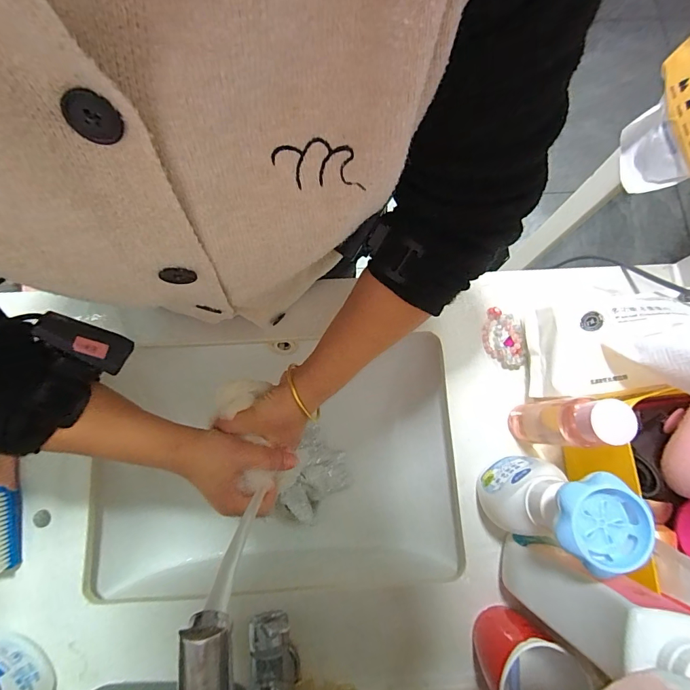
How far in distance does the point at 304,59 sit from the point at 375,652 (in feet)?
1.75

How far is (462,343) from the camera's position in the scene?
0.50 metres

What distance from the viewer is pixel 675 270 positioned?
20.53 inches

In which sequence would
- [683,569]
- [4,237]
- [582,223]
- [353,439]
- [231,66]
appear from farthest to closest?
[582,223], [353,439], [683,569], [4,237], [231,66]

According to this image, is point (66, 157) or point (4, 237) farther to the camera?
point (4, 237)

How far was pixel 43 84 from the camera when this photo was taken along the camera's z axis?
0.14 metres

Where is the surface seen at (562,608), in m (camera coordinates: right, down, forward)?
(0.180, 0.218, 0.321)

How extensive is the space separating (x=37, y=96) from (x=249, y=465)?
31.6 centimetres

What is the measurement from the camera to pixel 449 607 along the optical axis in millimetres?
438

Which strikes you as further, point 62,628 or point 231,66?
point 62,628

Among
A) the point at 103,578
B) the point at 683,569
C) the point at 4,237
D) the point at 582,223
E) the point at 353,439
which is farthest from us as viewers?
the point at 582,223

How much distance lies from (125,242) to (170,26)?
99 millimetres

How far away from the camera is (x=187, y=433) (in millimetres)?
373

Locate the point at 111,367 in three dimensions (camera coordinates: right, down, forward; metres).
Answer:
(-0.201, 0.020, 0.334)

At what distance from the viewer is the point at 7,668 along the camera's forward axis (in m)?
0.39

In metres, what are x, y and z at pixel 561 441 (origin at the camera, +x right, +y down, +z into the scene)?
(0.230, 0.102, 0.412)

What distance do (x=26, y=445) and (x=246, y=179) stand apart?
27.0cm

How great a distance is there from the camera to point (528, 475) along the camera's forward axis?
0.38 metres

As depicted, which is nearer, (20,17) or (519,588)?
(20,17)

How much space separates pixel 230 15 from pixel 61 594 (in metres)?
0.57

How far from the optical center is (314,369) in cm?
37.0

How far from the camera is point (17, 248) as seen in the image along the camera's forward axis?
189mm

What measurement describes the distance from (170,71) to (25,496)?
1.687 ft
